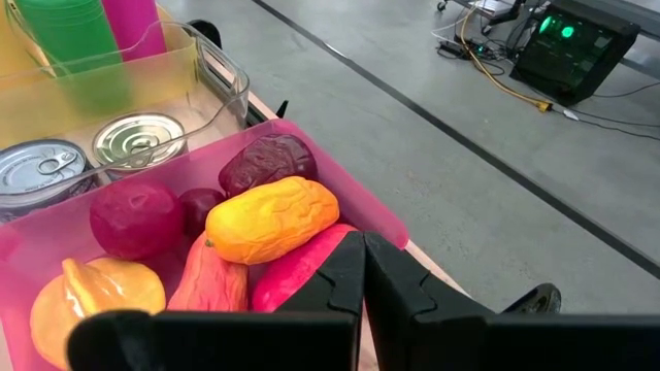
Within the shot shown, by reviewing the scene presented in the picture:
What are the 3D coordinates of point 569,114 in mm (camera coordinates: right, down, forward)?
(1581, -477, 2187)

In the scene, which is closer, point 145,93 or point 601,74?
point 145,93

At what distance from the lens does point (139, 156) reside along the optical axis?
315 millimetres

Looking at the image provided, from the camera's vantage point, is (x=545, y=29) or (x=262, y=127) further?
(x=545, y=29)

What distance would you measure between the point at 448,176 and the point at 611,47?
137.0cm

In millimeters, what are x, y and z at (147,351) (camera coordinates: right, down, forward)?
(-20, 18, 36)

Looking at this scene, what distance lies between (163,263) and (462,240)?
53.44 inches

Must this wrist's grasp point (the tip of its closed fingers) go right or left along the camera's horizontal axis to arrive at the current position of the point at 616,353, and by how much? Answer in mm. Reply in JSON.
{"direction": "right", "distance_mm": 20}

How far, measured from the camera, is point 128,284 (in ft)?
0.771

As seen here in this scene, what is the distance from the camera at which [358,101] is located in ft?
6.584

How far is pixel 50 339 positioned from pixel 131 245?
70 millimetres

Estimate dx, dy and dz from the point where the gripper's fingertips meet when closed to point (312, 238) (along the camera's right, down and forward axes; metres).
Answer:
(-0.024, 0.023, 0.164)

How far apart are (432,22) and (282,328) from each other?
11.064 ft

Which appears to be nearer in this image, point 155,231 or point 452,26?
point 155,231

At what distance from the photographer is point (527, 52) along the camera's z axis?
2.330 meters

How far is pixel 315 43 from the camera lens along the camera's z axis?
7.951 ft

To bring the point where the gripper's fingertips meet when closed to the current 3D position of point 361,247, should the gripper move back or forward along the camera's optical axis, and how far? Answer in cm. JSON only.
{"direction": "back", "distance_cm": 1.9}

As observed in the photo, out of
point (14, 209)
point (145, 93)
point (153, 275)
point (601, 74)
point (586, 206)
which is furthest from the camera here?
point (601, 74)

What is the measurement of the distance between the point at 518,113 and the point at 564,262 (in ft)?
3.574

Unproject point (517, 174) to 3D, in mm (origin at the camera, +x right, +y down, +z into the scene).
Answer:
(979, -66, 1741)

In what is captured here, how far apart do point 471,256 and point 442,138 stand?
2.428ft

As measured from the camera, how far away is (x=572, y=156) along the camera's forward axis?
1905 millimetres

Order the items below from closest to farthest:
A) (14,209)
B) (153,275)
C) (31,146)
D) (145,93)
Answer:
(153,275), (14,209), (31,146), (145,93)

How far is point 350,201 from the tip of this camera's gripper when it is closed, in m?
0.200

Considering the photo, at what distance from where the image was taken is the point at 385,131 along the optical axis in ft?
6.067

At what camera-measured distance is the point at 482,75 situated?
7.887ft

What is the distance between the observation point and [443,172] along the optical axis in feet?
5.536
